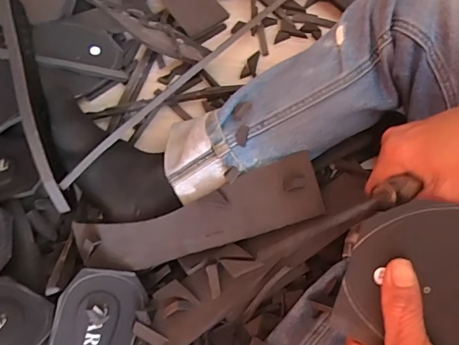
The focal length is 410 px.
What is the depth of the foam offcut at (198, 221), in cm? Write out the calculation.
Opposite edges: (80, 256), (317, 181)
True size ≈ 26.1 cm
Size in the image = √((317 - 80)² + (256 - 181)²) = 249 px
Distance = focal length · true size / size in the image = 410 · 26.1 / 249 = 43.0 cm
